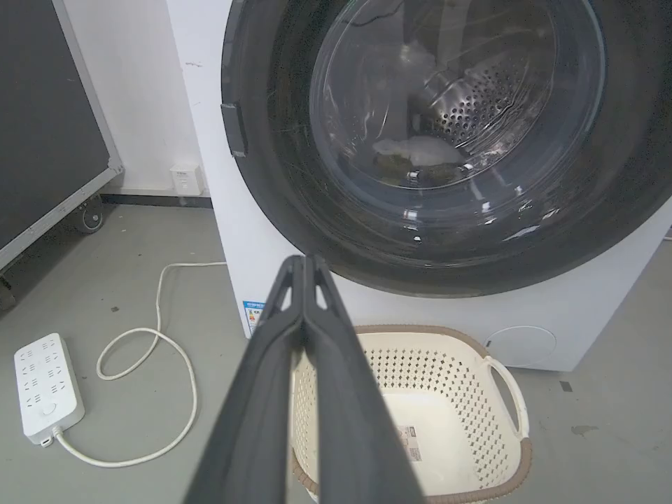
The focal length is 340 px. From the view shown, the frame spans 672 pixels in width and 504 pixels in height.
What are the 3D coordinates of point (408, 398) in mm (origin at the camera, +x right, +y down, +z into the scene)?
(134, 272, 624)

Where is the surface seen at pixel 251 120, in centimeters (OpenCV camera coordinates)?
(-10.1, -15.8, 40.9)

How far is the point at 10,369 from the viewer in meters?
0.660

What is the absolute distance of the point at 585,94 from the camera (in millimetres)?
391

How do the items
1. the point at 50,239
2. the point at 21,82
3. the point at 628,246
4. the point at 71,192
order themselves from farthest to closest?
the point at 50,239 → the point at 71,192 → the point at 21,82 → the point at 628,246

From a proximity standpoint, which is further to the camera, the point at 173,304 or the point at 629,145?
the point at 173,304

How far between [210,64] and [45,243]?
41.41 inches

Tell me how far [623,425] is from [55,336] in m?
1.155

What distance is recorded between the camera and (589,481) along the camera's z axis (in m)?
0.528

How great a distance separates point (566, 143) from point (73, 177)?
3.877 feet

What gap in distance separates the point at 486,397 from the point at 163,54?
116.1 cm

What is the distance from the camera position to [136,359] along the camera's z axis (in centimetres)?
69.0

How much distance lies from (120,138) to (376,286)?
109.2 centimetres

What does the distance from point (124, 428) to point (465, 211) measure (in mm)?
688

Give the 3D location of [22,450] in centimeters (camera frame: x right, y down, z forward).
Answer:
(-56.1, 35.5, 52.9)

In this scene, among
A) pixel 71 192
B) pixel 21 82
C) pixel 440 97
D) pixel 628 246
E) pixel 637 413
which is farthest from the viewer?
pixel 71 192

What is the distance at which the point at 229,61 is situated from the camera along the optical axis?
0.371 metres

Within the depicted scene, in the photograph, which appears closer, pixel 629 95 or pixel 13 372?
pixel 629 95

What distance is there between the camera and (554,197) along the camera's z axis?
16.51 inches

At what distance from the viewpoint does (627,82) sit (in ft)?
1.141

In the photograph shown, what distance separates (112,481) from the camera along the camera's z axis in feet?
1.645

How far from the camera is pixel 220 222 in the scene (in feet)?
1.736

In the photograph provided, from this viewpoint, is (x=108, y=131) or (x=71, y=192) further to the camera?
(x=108, y=131)
